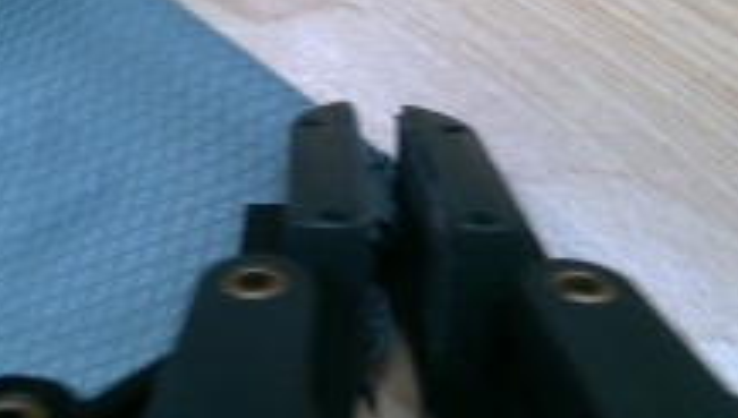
So which is further, the spot at pixel [562, 310] or the spot at pixel [389, 304]? Use a full sentence.
Answer: Of the spot at pixel [562, 310] and the spot at pixel [389, 304], the one sitting further away is the spot at pixel [389, 304].
Compute the depth of the spot at pixel [5, 324] in camera coordinates. Report lengths in centimeters. Use a full sentence.
Answer: The distance between the lens and the spot at pixel [5, 324] is 9.5 cm.
The spot at pixel [161, 229] and the spot at pixel [253, 242]: distance (centimeters)? Use a full sentence.
Answer: The vector from the spot at pixel [161, 229] to the spot at pixel [253, 242] has a length of 2.5 cm.
Estimate the distance between the camera and the spot at pixel [420, 134]. Report lengths in centimeters. Use a full sentence.
Answer: The spot at pixel [420, 134] appears at a camera distance of 9.2 cm.
In the actual world, the spot at pixel [90, 341] is how far from the spot at pixel [389, 304] (centimeters)? Use a full sentence.
Answer: The straight-line distance between the spot at pixel [90, 341] and the spot at pixel [389, 304] is 3.9 cm.
